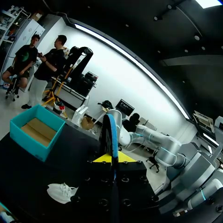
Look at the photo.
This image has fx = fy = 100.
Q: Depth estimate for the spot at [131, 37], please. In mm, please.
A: Approximately 2354 mm
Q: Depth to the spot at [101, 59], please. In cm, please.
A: Approximately 280.6 cm
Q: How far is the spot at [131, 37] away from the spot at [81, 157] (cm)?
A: Approximately 322.7 cm
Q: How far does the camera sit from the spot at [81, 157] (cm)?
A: Approximately 70.0 cm
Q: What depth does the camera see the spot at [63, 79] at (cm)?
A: Approximately 214.9 cm
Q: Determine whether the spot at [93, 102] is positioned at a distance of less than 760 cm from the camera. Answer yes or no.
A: Yes
